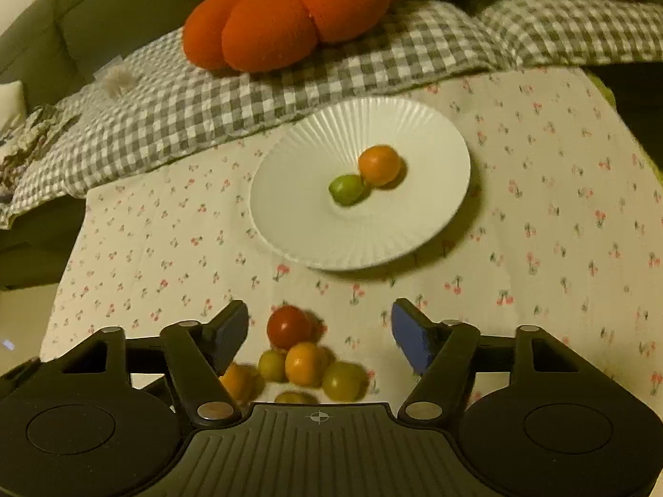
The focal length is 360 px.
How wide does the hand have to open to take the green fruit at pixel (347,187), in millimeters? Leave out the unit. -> 33
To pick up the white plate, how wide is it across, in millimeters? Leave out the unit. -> 209
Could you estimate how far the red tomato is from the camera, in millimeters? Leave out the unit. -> 267
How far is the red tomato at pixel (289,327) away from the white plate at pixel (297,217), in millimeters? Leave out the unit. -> 112
